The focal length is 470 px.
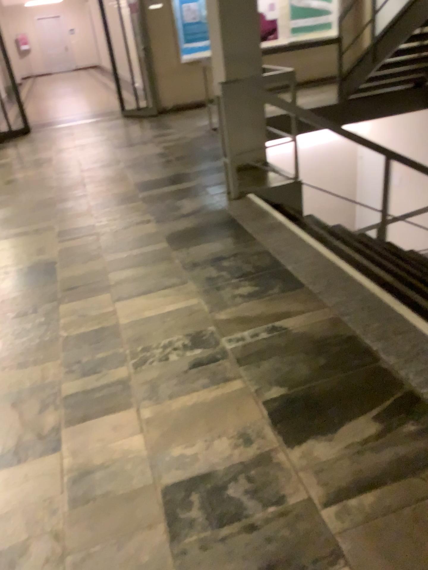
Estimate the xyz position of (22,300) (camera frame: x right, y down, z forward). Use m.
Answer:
(-1.18, 0.13, 2.88)

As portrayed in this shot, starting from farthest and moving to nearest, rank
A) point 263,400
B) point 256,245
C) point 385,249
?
point 385,249 → point 256,245 → point 263,400

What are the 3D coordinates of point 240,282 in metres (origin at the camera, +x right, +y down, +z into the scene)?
(0.16, 0.02, 2.72)

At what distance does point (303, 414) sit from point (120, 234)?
228cm

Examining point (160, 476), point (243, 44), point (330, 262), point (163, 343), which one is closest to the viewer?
point (160, 476)

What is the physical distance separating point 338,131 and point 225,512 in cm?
367

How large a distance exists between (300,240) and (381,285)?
63 centimetres

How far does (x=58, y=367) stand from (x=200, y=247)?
1357 mm

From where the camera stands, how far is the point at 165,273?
9.61 feet

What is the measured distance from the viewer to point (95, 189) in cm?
468

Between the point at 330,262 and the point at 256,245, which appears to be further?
the point at 256,245

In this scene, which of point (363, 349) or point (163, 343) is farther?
point (163, 343)

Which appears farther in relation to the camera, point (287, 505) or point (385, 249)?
point (385, 249)

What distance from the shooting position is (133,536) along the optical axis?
142 centimetres

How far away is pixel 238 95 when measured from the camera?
4148 mm

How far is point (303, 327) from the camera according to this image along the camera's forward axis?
227 cm

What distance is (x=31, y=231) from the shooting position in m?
3.90

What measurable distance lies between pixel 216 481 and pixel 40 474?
2.11 feet

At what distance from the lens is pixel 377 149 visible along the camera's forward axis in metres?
4.27

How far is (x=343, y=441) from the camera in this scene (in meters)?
1.64

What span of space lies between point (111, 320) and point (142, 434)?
87cm

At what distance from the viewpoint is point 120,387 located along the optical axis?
2033 mm

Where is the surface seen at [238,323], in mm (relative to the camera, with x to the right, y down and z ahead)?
(130, 224, 2367)
